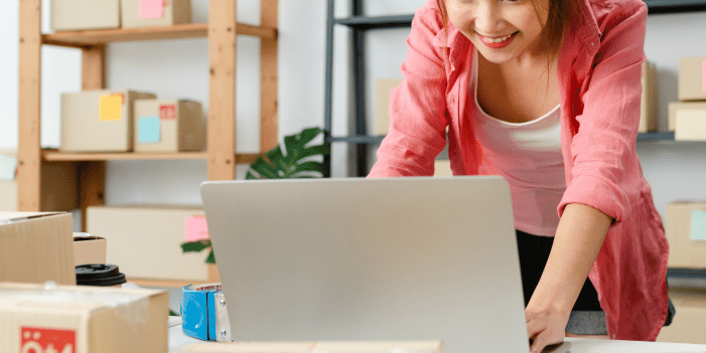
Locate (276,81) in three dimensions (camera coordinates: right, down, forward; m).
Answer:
(-0.28, -0.35, 3.12)

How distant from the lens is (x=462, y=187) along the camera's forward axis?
782 mm

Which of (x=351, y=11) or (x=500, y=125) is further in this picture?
(x=351, y=11)

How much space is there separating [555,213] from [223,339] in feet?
1.88

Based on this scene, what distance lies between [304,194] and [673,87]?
2.12 m

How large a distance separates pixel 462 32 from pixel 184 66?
2.28 metres

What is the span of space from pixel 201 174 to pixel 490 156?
6.74 ft

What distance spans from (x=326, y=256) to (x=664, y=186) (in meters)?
2.10

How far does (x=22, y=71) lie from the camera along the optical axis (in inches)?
126

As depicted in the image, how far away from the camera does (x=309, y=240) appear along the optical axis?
0.85 m

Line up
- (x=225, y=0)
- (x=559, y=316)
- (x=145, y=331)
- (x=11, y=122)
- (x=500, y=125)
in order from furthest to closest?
1. (x=11, y=122)
2. (x=225, y=0)
3. (x=500, y=125)
4. (x=559, y=316)
5. (x=145, y=331)

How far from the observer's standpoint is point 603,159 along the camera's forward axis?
110 centimetres

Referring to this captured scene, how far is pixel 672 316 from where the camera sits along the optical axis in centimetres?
133

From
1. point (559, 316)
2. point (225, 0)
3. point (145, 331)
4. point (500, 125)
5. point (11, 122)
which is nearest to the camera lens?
point (145, 331)

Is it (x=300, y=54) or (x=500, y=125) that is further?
(x=300, y=54)

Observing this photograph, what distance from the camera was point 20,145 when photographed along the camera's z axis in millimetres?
3207

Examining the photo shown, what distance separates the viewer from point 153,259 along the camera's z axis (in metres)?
2.99

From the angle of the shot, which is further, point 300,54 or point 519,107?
point 300,54

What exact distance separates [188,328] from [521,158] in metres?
0.57

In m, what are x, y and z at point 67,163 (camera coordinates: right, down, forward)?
(-1.12, -0.05, 3.39)

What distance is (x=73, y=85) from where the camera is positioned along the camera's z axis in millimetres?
3466

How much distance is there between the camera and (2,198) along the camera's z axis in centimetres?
334

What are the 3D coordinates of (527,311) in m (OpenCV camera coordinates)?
(0.20, 0.15, 0.97)
